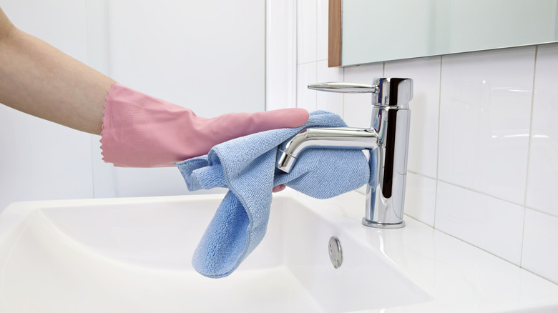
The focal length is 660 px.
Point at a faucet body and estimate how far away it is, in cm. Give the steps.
Location: (371, 141)
Opposite edges: (354, 83), (387, 226)
Apparent size = sqrt((387 - 354)^2 + (226 - 83)^2) = 147 px
Physical size: about 16.1 cm
Depth = focal length * physical size / apparent size = 660 * 16.1 / 147 = 72.3 cm
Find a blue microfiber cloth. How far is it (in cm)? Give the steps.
Location: (257, 186)
Opposite edges: (192, 261), (345, 125)
Apparent size = sqrt((345 - 192)^2 + (261 - 125)^2) = 205 px
Physical size: about 20.1 cm
Depth = focal length * physical size / apparent size = 660 * 20.1 / 205 = 64.7 cm
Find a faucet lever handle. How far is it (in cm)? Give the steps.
Location: (345, 87)
Opposite edges: (308, 86), (378, 88)
Apparent size = sqrt((378 - 308)^2 + (88 - 86)^2) = 70 px
Physical size: about 7.5 cm
Depth = focal length * physical size / apparent size = 660 * 7.5 / 70 = 70.7 cm
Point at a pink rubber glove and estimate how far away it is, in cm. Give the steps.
Location: (174, 128)
Opposite edges: (101, 133), (307, 120)
Apparent size = sqrt((307 - 101)^2 + (133 - 120)^2) = 206 px
Physical size: about 23.0 cm
Depth = focal length * physical size / apparent size = 660 * 23.0 / 206 = 73.7 cm
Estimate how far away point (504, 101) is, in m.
0.636
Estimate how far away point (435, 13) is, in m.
0.725
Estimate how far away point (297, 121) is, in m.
0.693
